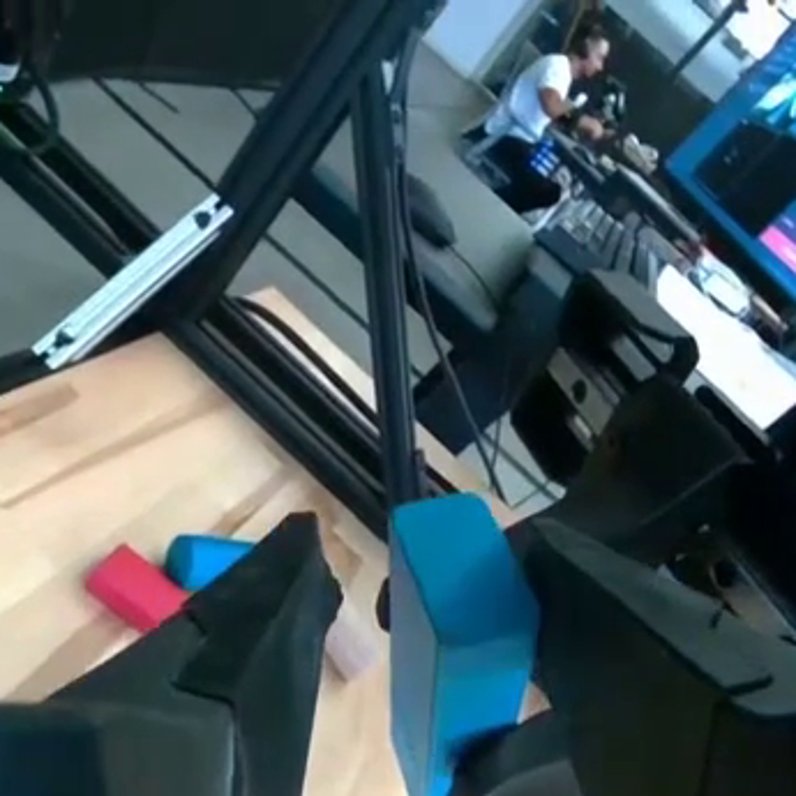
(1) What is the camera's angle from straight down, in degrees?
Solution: 64 degrees
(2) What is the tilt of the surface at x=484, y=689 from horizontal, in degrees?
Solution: 85 degrees
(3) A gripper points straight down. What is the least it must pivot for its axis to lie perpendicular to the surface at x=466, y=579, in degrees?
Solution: 43 degrees
